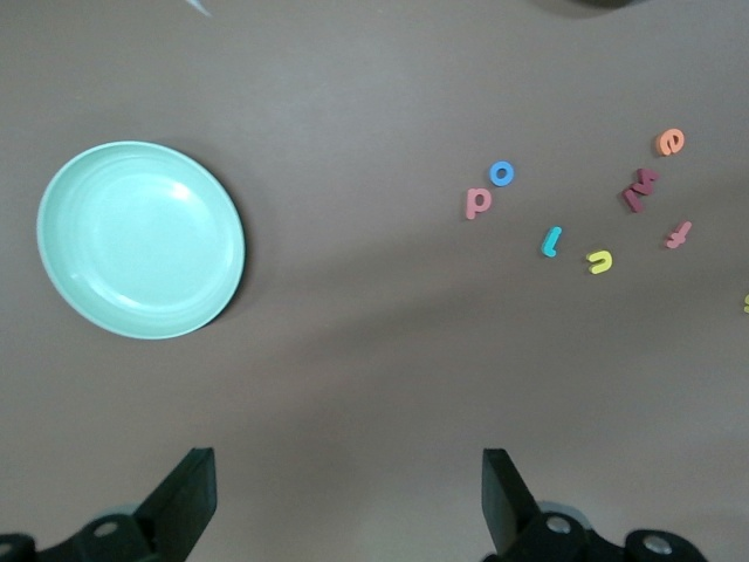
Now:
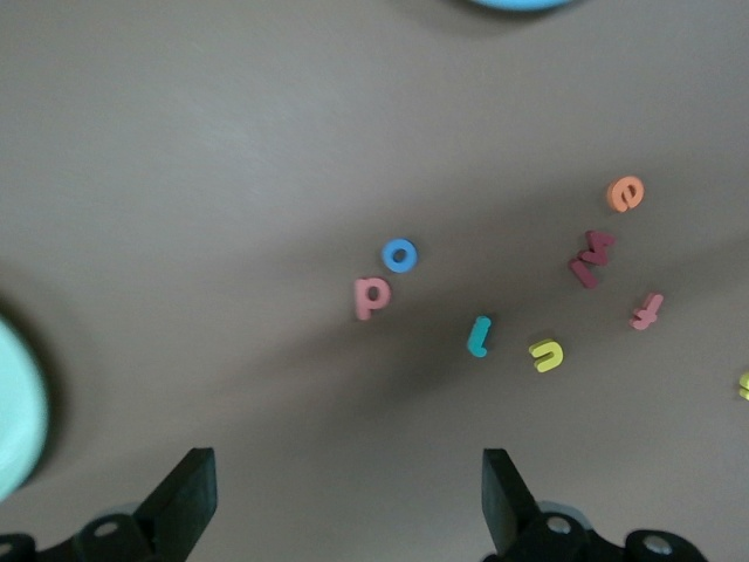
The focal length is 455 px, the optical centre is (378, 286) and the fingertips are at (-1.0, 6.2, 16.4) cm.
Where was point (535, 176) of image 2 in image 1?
[604, 122]
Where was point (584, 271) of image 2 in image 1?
[634, 198]
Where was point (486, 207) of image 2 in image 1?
[567, 143]
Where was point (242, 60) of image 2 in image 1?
[407, 20]
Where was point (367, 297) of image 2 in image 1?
[475, 202]
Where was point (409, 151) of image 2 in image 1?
[516, 96]
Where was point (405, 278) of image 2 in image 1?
[503, 190]
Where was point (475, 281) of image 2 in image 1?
[553, 198]
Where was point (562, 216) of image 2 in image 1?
[621, 155]
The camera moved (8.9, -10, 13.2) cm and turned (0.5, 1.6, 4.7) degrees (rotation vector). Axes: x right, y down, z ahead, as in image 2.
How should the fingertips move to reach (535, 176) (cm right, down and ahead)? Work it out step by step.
Same point in image 1: (604, 122)
Lens distortion: small
Without the rotation = (604, 122) rotated by (-0.5, -1.6, -4.7) degrees = (574, 111)
Shift in y = 111 - 176 = -65 px
Pixels from centre = 111 - 286 = -175 px
Depth = (focal length × move down - pixels from centre × move ahead) / shift = (455 × (-10) - (-175) × 13.2) / (-65) = (-4550 - (-2310)) / (-65) = -2240 / (-65) = 34.5 cm
Right of the camera = (x - centre x) × depth / focal length = (535 - 378) × 34.5 / 455 = 11.9 cm
Down from the camera = (y - centre y) × depth / focal length = (176 - 286) × 34.5 / 455 = -8.3 cm
Offset = (right, down, depth) - fingertips = (11.9, -8.3, 34.5) - (-1.0, 6.2, 16.4) = (12.9, -14.5, 18.1) cm
Would closing now pinch that exact spot? no
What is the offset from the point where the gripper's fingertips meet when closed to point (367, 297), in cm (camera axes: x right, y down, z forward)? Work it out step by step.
Same point in image 1: (475, 202)
Lens distortion: small
Without the rotation = (475, 202) rotated by (-0.5, -1.6, -4.7) degrees = (455, 199)
Shift in y = 199 - 297 = -98 px
Pixels from centre = 199 - 286 = -87 px
Depth = (focal length × move down - pixels from centre × move ahead) / shift = (455 × (-10) - (-87) × 13.2) / (-98) = (-4550 - (-1148.4)) / (-98) = -3401.6 / (-98) = 34.7 cm
Right of the camera = (x - centre x) × depth / focal length = (367 - 378) × 34.7 / 455 = -0.8 cm
Down from the camera = (y - centre y) × depth / focal length = (297 - 286) × 34.7 / 455 = 0.8 cm
Offset = (right, down, depth) - fingertips = (-0.8, 0.8, 34.7) - (-1.0, 6.2, 16.4) = (0.2, -5.4, 18.3) cm
Would closing now pinch that exact spot? no
